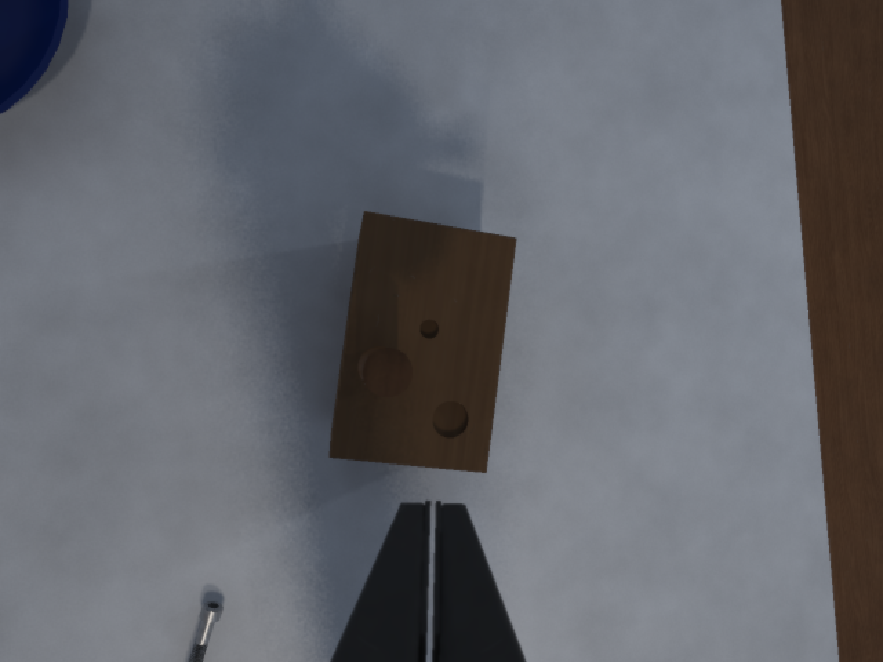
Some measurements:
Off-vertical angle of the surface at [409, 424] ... 90°
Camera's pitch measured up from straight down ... 11°
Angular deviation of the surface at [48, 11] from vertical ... 46°
